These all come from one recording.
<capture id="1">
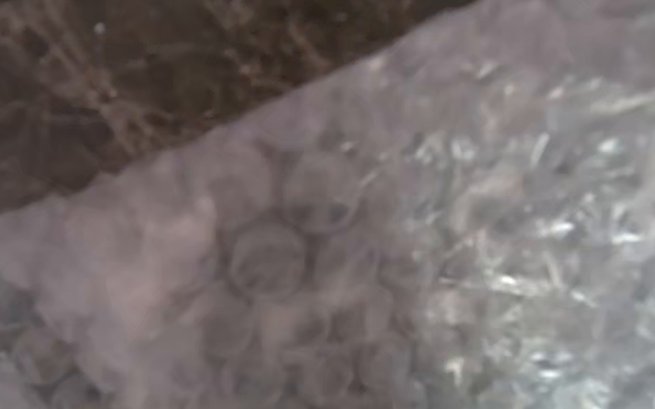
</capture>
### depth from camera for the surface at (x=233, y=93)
From the viewpoint of this photo, the surface at (x=233, y=93) is 2.5 inches away.

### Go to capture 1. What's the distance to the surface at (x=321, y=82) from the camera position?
Judging by eye, the surface at (x=321, y=82) is 2.5 inches from the camera.

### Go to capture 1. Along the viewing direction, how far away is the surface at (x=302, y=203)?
The distance between the lens and the surface at (x=302, y=203) is 2.6 inches.

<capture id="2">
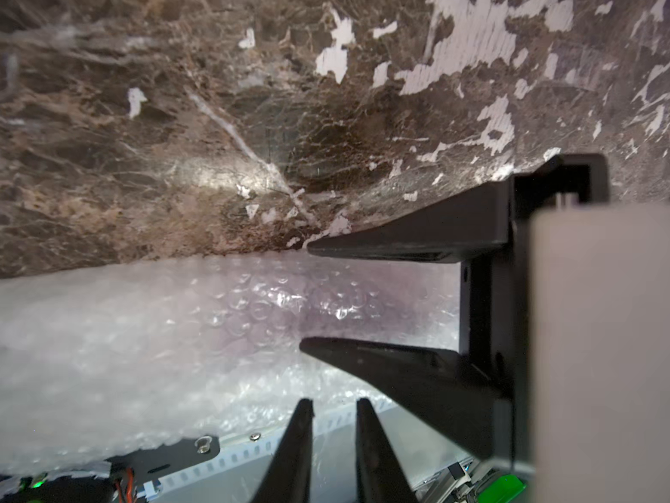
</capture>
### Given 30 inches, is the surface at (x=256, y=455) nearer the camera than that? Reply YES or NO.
YES

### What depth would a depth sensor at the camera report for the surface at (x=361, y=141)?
The surface at (x=361, y=141) appears at a camera distance of 5.8 inches.

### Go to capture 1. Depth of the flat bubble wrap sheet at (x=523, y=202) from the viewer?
Measured from the camera, the flat bubble wrap sheet at (x=523, y=202) is 2.7 inches away.

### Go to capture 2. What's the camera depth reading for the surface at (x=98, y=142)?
The range from the camera to the surface at (x=98, y=142) is 4.3 inches.

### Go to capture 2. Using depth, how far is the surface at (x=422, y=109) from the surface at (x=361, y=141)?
In the real scene, the surface at (x=422, y=109) and the surface at (x=361, y=141) are separated by 1.4 inches, point to point.

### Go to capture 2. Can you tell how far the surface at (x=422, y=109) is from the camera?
Relative to the camera, the surface at (x=422, y=109) sits at a depth of 5.9 inches.

